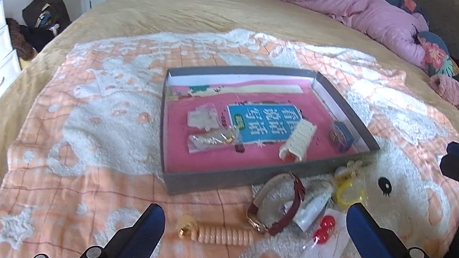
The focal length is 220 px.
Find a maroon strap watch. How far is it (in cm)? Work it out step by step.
Position in the image: (277, 227)
Endpoints: (256, 230), (297, 177)
Span in pixels = √((297 − 256)² + (230 − 177)²) = 67 px
Real span ≈ 6.9 cm
Distance = focal length × real span ÷ span in pixels = 220 × 6.9 ÷ 67 = 22.7 cm
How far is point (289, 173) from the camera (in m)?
0.238
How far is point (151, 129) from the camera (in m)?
0.303
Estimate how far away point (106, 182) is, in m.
0.219
